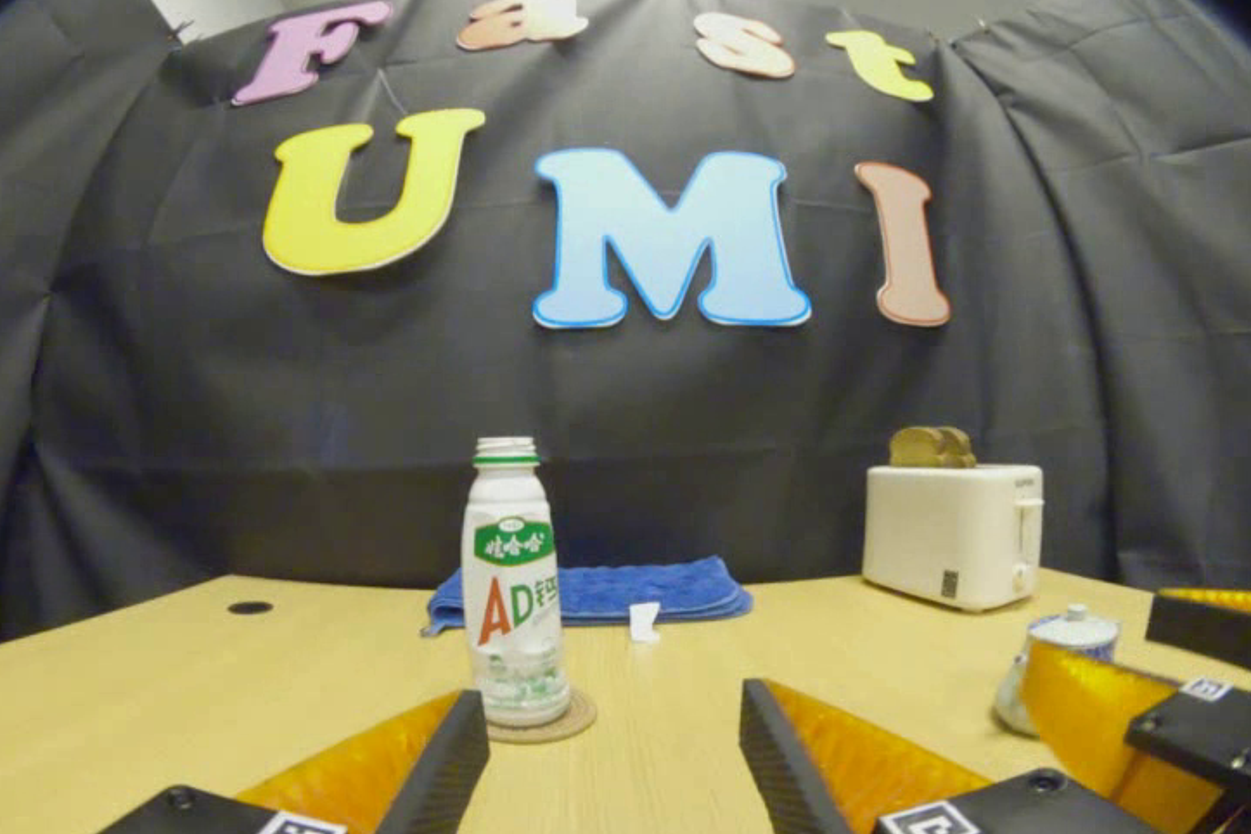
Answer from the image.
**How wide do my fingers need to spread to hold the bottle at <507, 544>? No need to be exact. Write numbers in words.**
fifty-seven millimetres

